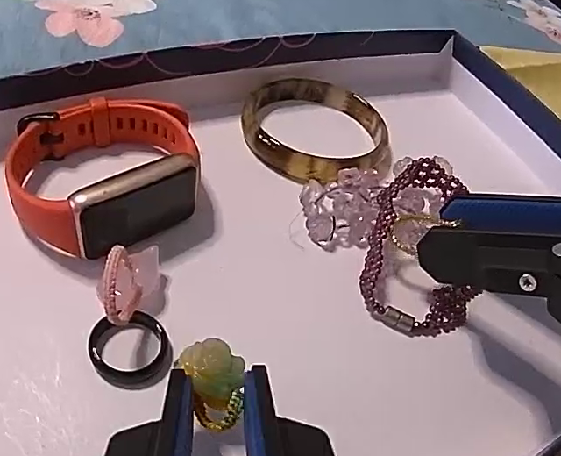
Prompt: If you measured straight from the carved pale-green stone flower @ (x=211, y=375) to the spot at (x=257, y=224) with a ruler, what would you get?
[A] 7.4 cm [B] 12.5 cm [C] 2.6 cm [D] 4.4 cm
Response: [A] 7.4 cm

Prompt: From where this photo was taken, how far away is the carved pale-green stone flower @ (x=211, y=375)?
[A] 12.3 cm [B] 24.2 cm
Response: [A] 12.3 cm

Prompt: Distance from the spot at (x=237, y=70) to the spot at (x=493, y=72)?
[A] 22.8 cm [B] 7.7 cm [C] 13.3 cm [D] 4.5 cm
Response: [C] 13.3 cm

Prompt: From the camera, how far is the spot at (x=237, y=70)?
[A] 22.3 cm [B] 5.3 cm [C] 2.6 cm [D] 10.9 cm
Response: [A] 22.3 cm

Prompt: The spot at (x=475, y=360) — depth?
[A] 16.5 cm [B] 8.3 cm [C] 33.0 cm [D] 65.8 cm
Response: [A] 16.5 cm

Prompt: What's the depth to the spot at (x=206, y=140)?
[A] 14.7 cm [B] 21.3 cm
Response: [B] 21.3 cm

Prompt: In this picture, how far from the camera is the spot at (x=493, y=72)?
[A] 17.5 cm [B] 25.5 cm
Response: [B] 25.5 cm

